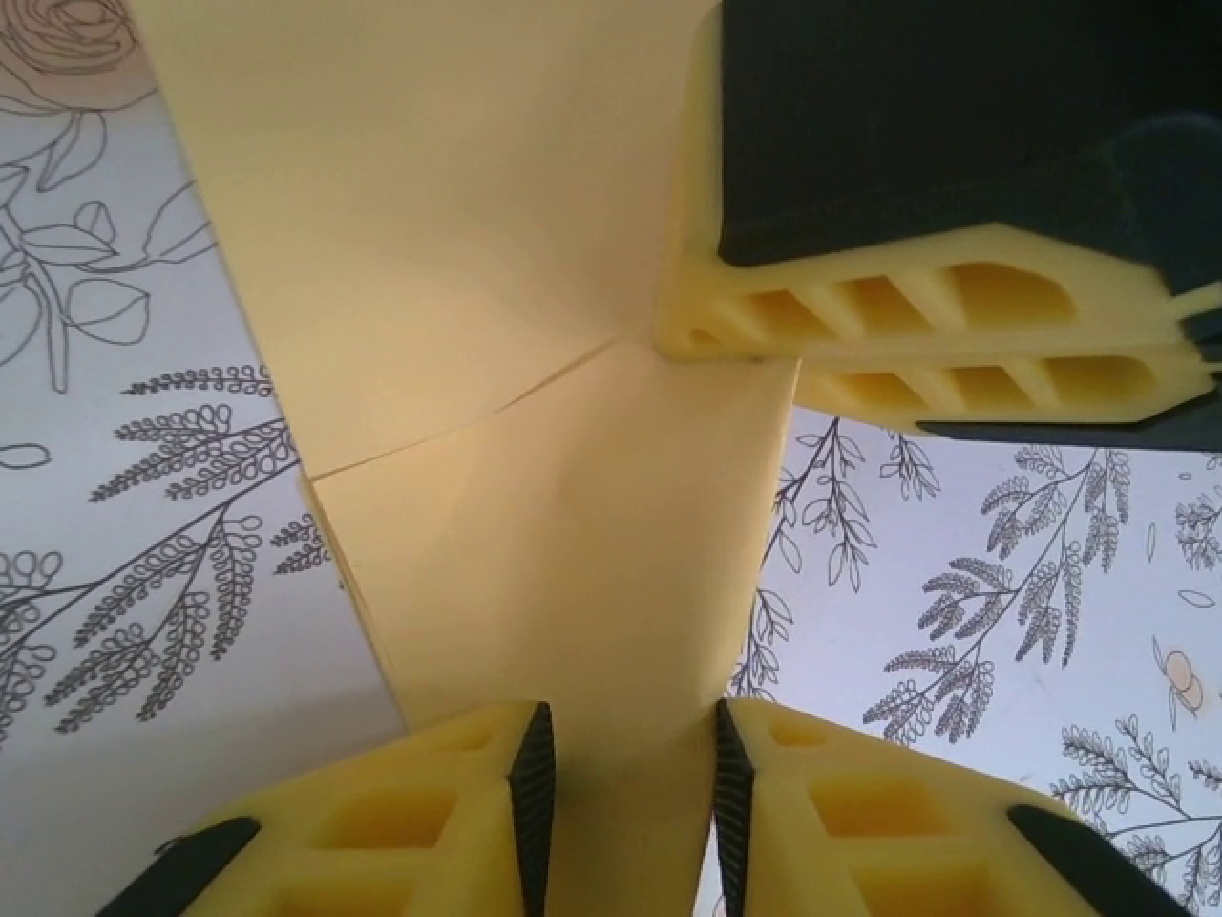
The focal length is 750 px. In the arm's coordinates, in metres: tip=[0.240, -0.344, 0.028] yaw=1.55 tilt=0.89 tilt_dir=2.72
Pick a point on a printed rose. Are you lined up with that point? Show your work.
Printed rose: pixel (69, 52)
Where the gripper would land if lowered vertically: (596, 732)
Error right in the picture ≈ -0.079 m
Error up in the picture ≈ 0.086 m
Picture right, in the arm's axes = (cos(yaw), sin(yaw)) = (cos(1.55), sin(1.55)) = (0.021, 1.000)
Picture up, in the arm's axes = (-sin(yaw), cos(yaw)) = (-1.000, 0.021)
Move = error right * picture right + error up * picture up = -0.079 * (0.021, 1.000) + 0.086 * (-1.000, 0.021) = (-0.088, -0.077) m
Target = tip + move = (0.240, -0.344) + (-0.088, -0.077) = (0.152, -0.421) m
Length of the move = sqrt((-0.088)^2 + (-0.077)^2) = 0.117 m
Lined up (within 0.02 m)? 0.117 >= 0.02, so no
